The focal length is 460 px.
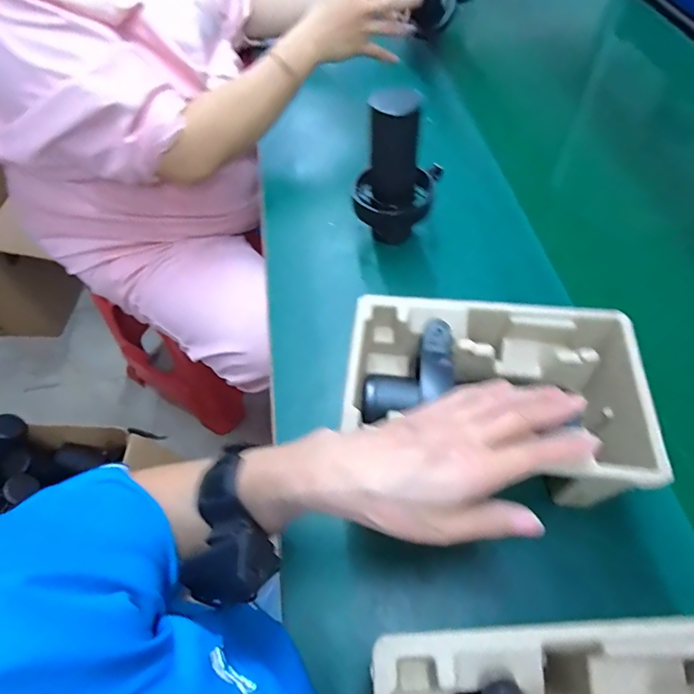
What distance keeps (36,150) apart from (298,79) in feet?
1.137

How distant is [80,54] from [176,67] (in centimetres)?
12.7

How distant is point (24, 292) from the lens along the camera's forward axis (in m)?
1.342

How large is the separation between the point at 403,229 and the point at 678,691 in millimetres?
477

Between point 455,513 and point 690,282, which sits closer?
point 455,513

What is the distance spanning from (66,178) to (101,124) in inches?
6.11

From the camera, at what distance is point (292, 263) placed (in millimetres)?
577

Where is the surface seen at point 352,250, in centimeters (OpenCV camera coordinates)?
(0.8, -12.4, 59.4)

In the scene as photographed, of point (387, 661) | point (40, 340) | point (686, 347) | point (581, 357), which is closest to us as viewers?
point (387, 661)

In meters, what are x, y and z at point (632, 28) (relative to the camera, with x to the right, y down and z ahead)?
(0.684, -0.764, 1.110)

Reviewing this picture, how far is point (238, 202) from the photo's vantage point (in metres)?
0.773

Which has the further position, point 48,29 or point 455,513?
point 48,29

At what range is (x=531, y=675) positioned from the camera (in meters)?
0.259

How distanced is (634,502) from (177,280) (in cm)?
69.3

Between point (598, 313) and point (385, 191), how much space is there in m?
0.273

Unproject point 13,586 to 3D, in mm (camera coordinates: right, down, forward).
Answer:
(-118, 85, 164)

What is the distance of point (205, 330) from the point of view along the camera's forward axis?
0.775 metres

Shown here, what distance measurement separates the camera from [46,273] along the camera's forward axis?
132.4 cm

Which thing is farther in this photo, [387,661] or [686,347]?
[686,347]

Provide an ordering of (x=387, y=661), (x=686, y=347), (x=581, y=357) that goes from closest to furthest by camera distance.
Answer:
(x=387, y=661), (x=581, y=357), (x=686, y=347)

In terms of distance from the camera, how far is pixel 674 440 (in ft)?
2.308

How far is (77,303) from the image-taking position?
1494 mm

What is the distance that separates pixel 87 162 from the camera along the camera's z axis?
622 millimetres
